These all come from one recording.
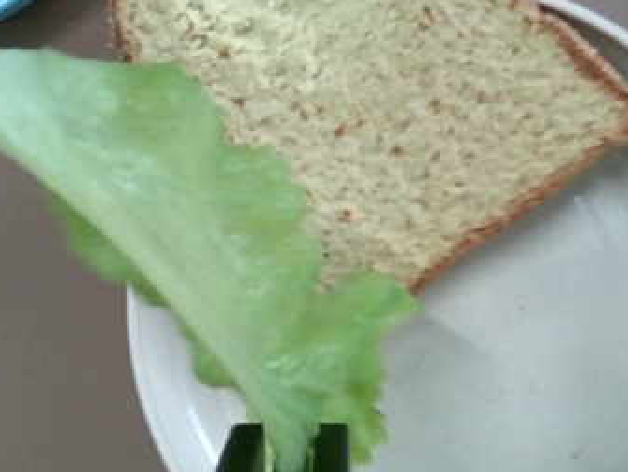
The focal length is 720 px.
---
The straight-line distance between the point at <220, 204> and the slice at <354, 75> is eight centimetres.
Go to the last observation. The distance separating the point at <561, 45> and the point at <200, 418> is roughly seventeen centimetres.
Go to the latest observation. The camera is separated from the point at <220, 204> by thirteen centimetres.
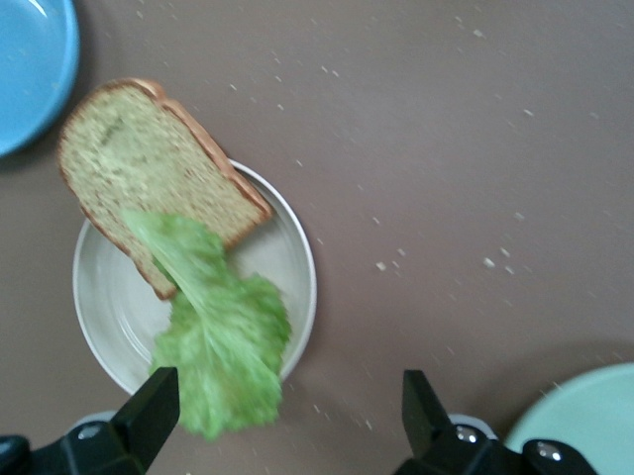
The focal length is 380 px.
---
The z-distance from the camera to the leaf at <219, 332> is twenty-four centimetres.
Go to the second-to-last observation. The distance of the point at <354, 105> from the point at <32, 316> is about eighteen centimetres.
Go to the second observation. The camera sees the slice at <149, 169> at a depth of twenty-seven centimetres.
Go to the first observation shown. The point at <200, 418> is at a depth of twenty-five centimetres.
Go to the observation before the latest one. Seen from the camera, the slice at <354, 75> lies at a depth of twenty centimetres.
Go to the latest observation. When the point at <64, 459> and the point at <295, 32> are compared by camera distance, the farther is the point at <295, 32>.
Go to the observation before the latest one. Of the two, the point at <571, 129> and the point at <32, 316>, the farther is the point at <32, 316>.
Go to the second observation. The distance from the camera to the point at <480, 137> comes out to twenty-seven centimetres.
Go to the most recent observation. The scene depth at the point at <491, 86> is twenty-seven centimetres.
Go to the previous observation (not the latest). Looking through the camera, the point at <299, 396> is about fifteen centimetres away.
